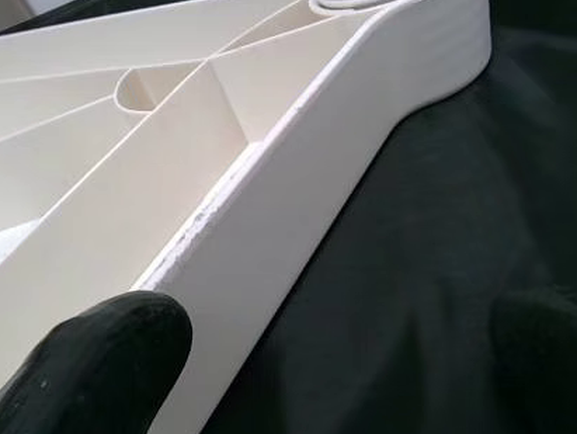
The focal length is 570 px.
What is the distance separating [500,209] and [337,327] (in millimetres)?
49

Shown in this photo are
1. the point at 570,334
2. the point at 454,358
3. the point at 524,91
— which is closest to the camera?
the point at 570,334

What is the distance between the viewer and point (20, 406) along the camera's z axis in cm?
6.0

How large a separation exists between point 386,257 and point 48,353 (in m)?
0.09

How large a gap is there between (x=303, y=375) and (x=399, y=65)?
0.10 meters

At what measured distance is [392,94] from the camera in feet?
0.55

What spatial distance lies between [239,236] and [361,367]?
1.48 inches

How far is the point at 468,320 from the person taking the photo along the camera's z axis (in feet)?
0.38

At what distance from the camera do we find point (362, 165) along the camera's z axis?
0.526ft

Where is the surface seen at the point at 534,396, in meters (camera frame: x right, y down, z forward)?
(0.037, 0.027, 0.084)

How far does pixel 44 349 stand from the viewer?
7.1 cm

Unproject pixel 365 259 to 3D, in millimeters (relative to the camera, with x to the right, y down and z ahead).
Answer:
(19, 11, 141)

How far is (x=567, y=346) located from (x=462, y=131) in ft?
0.34

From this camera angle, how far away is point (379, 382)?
112 mm

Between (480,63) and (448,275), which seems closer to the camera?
(448,275)

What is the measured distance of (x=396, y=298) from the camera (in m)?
0.13

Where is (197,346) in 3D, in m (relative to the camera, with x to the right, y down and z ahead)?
(-0.017, 0.024, 0.102)

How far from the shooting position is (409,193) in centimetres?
15.5

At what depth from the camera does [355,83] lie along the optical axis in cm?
14.9

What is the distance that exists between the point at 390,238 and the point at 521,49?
0.317 feet

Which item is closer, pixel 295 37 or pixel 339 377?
pixel 339 377

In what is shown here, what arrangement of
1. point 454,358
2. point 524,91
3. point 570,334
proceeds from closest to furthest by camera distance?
point 570,334, point 454,358, point 524,91

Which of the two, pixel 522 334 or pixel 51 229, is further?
pixel 51 229
